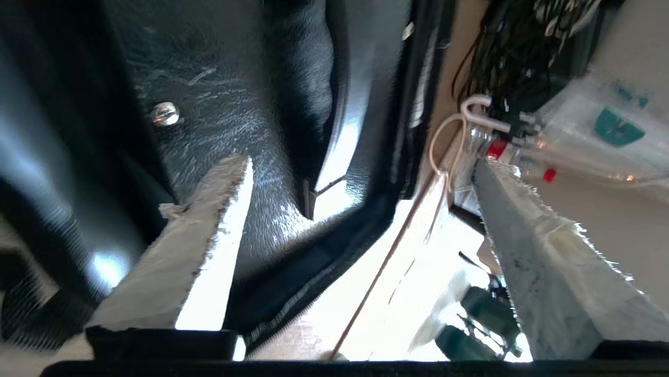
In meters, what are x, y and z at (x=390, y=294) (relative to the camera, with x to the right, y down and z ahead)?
(0.153, 0.304, 0.948)

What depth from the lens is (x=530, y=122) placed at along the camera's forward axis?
67.0 centimetres

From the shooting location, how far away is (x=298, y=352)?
28.08 inches

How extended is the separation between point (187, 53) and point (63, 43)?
0.078 metres

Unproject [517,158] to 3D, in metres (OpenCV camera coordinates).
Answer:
(0.404, -0.065, 0.740)

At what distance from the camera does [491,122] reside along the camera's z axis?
72.9 cm

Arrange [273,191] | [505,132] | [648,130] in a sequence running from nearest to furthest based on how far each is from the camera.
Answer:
[273,191] → [648,130] → [505,132]

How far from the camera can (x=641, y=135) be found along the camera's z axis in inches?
23.00

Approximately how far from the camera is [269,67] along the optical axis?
304 millimetres

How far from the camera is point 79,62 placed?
21.0 centimetres

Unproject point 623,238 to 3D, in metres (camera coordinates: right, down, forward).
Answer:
(0.615, 0.109, 0.702)

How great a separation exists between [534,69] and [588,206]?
33.5cm

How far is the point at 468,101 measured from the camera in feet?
2.255

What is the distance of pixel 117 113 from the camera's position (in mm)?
240

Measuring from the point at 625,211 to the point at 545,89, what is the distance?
1.083 ft

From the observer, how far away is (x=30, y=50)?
0.191m

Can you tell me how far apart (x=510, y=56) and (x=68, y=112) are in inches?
31.37

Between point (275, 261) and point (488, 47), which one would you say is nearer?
point (275, 261)

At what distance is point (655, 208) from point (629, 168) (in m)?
0.146

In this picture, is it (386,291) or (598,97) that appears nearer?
(598,97)

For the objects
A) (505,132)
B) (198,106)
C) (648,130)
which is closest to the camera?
(198,106)

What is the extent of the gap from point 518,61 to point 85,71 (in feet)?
2.651

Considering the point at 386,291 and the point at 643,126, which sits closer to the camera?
the point at 643,126
